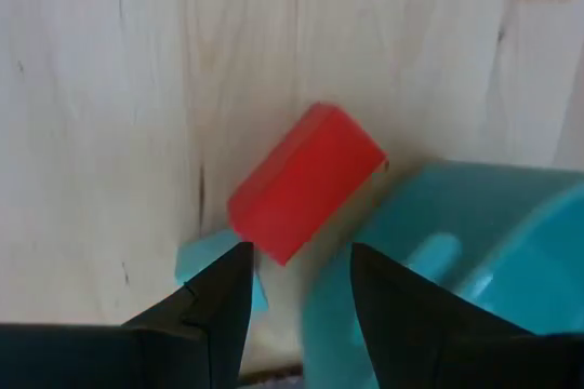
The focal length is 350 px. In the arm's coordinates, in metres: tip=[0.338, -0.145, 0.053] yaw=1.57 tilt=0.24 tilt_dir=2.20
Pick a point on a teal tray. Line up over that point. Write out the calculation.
Teal tray: pixel (485, 269)
Going straight down, the gripper lands at: (280, 227)
Gap right in the picture: about 0.051 m
Gap up in the picture: about -0.001 m
Picture right, in the arm's axes = (cos(yaw), sin(yaw)) = (cos(1.57), sin(1.57)) = (0.001, 1.000)
Picture up, in the arm's axes = (-sin(yaw), cos(yaw)) = (-1.000, 0.001)
Move = gap right * picture right + gap up * picture up = 0.051 * (0.001, 1.000) + (-0.001) * (-1.000, 0.001) = (0.001, 0.051) m
Goal = tip + move = (0.338, -0.145) + (0.001, 0.051) = (0.339, -0.094) m
Distance to move = sqrt(0.001^2 + 0.051^2) = 0.051 m
Lined up before moving (within 0.02 m)? 0.051 >= 0.02, so no
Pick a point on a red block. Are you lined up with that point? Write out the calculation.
Red block: pixel (305, 180)
Going straight down, the gripper lands at: (280, 227)
Gap right in the picture: about 0.010 m
Gap up in the picture: about 0.019 m
Picture right, in the arm's axes = (cos(yaw), sin(yaw)) = (cos(1.57), sin(1.57)) = (0.001, 1.000)
Picture up, in the arm's axes = (-sin(yaw), cos(yaw)) = (-1.000, 0.001)
Move = gap right * picture right + gap up * picture up = 0.010 * (0.001, 1.000) + 0.019 * (-1.000, 0.001) = (-0.019, 0.010) m
Goal = tip + move = (0.338, -0.145) + (-0.019, 0.010) = (0.319, -0.135) m
Distance to move = sqrt((-0.019)^2 + 0.010^2) = 0.021 m
Lined up (within 0.02 m)? 0.021 >= 0.02, so no
